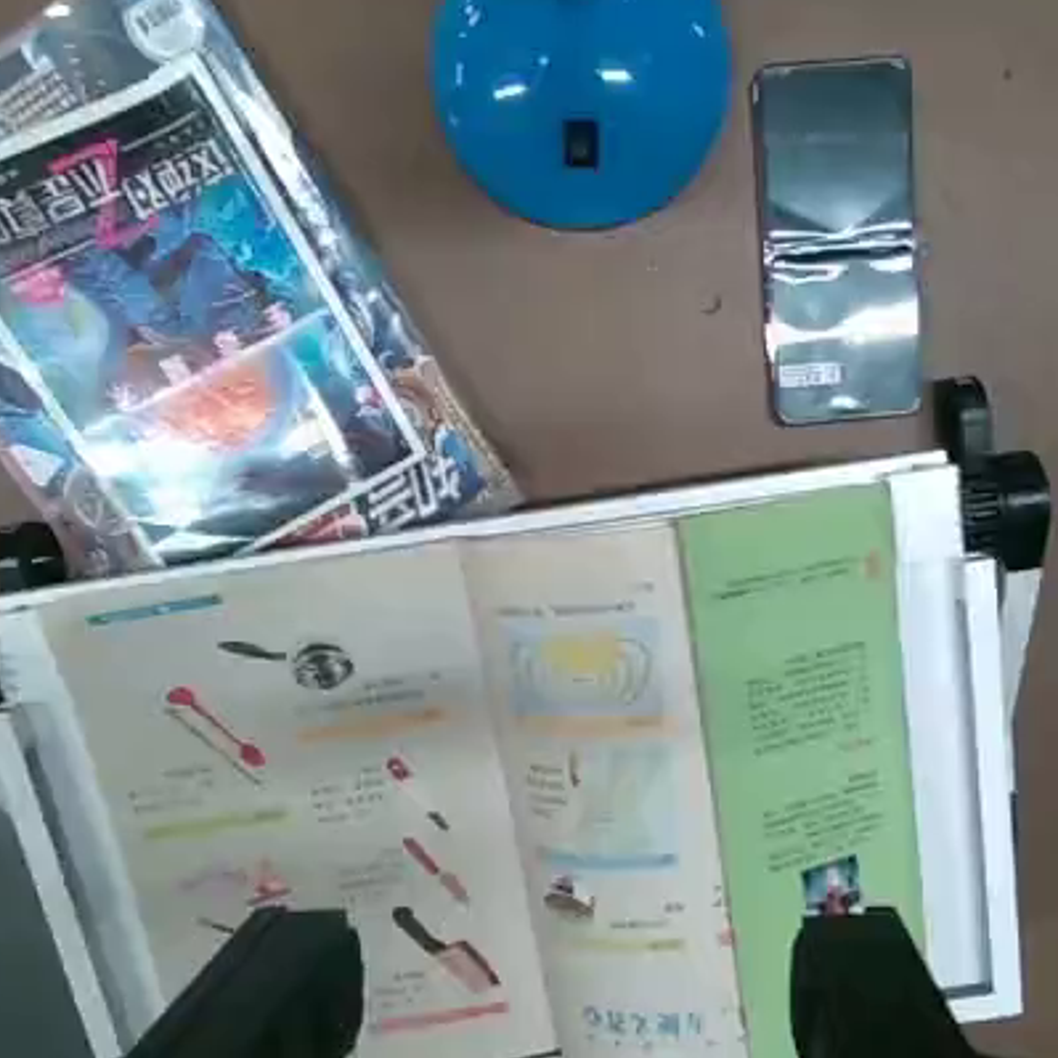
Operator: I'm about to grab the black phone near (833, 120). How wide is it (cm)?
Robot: 7.5 centimetres
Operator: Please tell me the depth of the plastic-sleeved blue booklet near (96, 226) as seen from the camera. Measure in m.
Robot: 0.464 metres
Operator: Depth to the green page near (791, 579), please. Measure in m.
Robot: 0.389 metres
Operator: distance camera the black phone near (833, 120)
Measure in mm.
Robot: 484 millimetres
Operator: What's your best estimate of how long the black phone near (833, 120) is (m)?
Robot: 0.166 metres
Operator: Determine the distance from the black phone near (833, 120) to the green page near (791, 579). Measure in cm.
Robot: 24.3 centimetres
